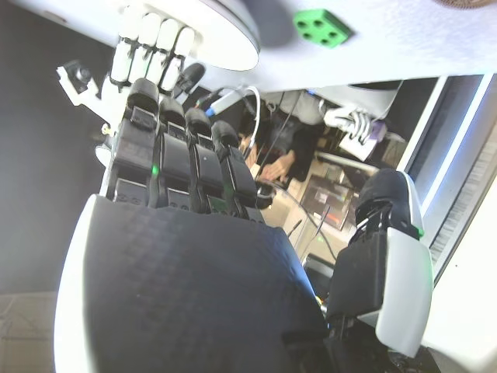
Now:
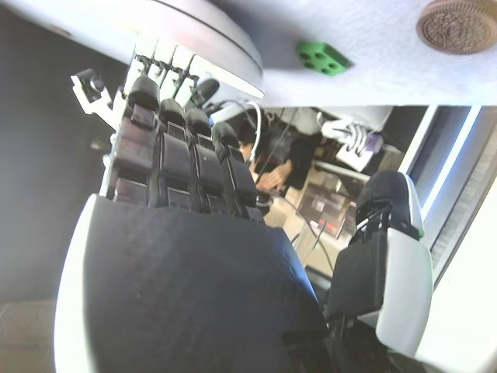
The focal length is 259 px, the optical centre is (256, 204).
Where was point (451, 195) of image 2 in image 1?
[458, 177]
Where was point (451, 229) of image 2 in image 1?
[457, 212]
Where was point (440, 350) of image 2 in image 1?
[445, 337]
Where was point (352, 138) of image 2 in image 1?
[356, 126]
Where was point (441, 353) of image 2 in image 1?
[446, 340]
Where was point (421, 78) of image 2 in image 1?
[427, 44]
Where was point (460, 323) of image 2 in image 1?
[467, 309]
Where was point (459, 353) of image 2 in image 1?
[465, 340]
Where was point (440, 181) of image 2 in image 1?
[446, 163]
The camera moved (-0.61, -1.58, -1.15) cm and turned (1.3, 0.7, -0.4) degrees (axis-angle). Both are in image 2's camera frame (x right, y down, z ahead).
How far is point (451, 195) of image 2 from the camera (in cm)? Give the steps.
In image 1: (458, 177)
Lens distortion: too large to triangulate
Depth ≈ 42.2 cm
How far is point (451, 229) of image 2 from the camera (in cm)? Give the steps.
In image 1: (457, 212)
Lens distortion: too large to triangulate
Depth ≈ 41.0 cm
